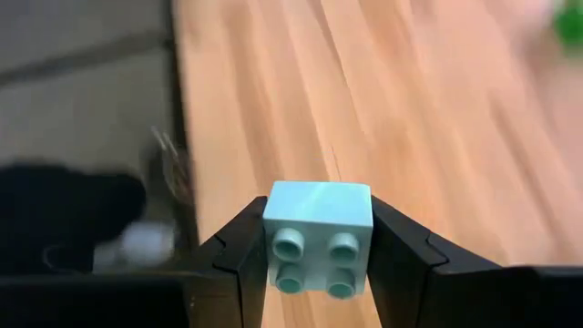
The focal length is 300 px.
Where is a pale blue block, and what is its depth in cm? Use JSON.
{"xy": [318, 238], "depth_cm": 8.5}
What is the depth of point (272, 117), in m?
0.34
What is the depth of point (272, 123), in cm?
33.2
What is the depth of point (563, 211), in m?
0.27
